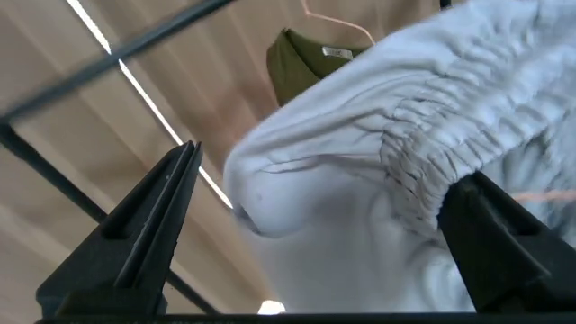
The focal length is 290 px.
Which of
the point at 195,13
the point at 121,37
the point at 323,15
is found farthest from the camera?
the point at 323,15

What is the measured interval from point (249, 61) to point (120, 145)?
0.385 meters

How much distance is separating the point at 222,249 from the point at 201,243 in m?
0.101

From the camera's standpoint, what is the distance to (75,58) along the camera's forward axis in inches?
23.61

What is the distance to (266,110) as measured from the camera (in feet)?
2.638

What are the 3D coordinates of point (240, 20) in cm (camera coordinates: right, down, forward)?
(-10.0, -34.5, 71.4)

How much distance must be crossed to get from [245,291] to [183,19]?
0.990 m

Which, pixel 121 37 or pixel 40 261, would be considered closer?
pixel 121 37

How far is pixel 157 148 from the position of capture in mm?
739

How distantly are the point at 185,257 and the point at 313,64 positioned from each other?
27.29 inches

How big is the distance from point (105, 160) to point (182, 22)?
46.0cm

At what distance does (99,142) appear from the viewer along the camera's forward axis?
69.5 cm

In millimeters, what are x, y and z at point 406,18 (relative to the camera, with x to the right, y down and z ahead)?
(347, -403, 818)

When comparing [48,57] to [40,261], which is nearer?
[48,57]

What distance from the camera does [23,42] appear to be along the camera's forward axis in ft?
1.904

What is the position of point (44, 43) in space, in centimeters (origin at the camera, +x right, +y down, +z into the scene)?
(-46.7, -23.5, 58.4)

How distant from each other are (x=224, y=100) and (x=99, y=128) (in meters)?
0.298

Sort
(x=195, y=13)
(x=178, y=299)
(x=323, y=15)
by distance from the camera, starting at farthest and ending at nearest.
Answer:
(x=178, y=299) → (x=323, y=15) → (x=195, y=13)

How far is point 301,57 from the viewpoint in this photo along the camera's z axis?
50.5 cm

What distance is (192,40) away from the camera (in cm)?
66.4

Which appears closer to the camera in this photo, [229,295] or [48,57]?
[48,57]

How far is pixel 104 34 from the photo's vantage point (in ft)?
1.889

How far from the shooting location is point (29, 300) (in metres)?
0.803
